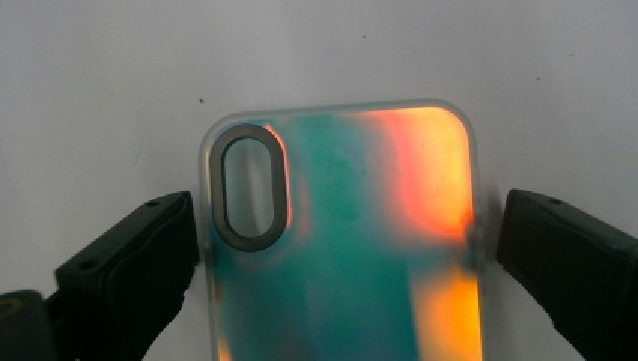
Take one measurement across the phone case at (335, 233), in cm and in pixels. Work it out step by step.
Real span ≈ 8.0 cm
Endpoints: (199, 237), (477, 229)
Span in pixels = √((477 − 199)² + (237 − 229)²) = 278 px
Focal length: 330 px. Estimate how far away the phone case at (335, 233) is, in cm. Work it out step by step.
Distance = focal length × real span / span in pixels = 330 × 8.0 / 278 = 9.5 cm
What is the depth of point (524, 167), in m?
0.10
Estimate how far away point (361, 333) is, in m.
0.09
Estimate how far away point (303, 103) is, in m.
0.10
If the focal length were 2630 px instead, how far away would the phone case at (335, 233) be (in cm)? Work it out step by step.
Distance = focal length × real span / span in pixels = 2630 × 8.0 / 278 = 75.7 cm
